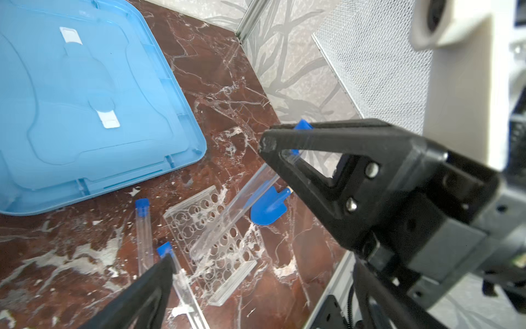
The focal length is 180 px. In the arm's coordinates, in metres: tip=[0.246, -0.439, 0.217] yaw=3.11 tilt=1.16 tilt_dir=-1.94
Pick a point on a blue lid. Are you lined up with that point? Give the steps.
Blue lid: at (99, 127)
Going straight down, the gripper lands at: (161, 285)
Gap right in the image ≈ -0.128 m
Gap up in the image ≈ 0.173 m
Image right, in the arm's axes = (cos(yaw), sin(yaw)) = (cos(3.11), sin(3.11)) = (-1.000, 0.032)
Image up, in the arm's axes = (-sin(yaw), cos(yaw)) = (-0.032, -1.000)
Move = gap right × image right + gap up × image up = -0.128 × (-1.000, 0.032) + 0.173 × (-0.032, -1.000) = (0.122, -0.177) m
New position = tip + move = (0.246, -0.439) + (0.122, -0.177) = (0.368, -0.616) m
Distance to move = √(0.122² + (-0.177)²) = 0.215 m
Lined up (within 0.02 m)? 0.215 ≥ 0.02, so no
